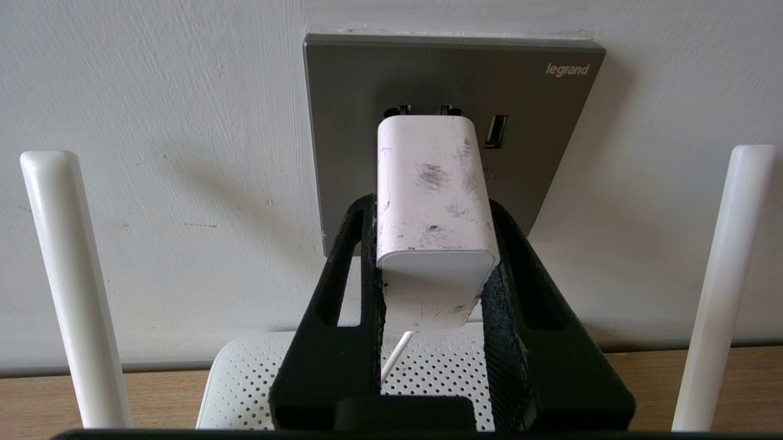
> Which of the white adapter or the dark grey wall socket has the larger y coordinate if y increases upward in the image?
the dark grey wall socket
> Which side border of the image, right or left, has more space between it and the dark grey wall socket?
left
